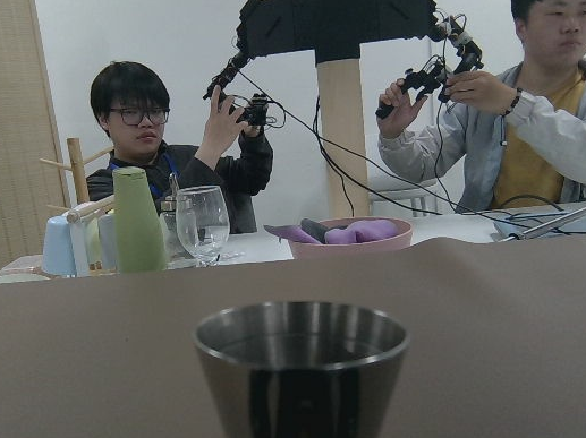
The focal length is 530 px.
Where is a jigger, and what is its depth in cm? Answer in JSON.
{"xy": [299, 371], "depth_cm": 13.4}
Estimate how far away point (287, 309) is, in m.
0.19
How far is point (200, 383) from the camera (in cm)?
37.5
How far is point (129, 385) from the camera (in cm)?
38.5
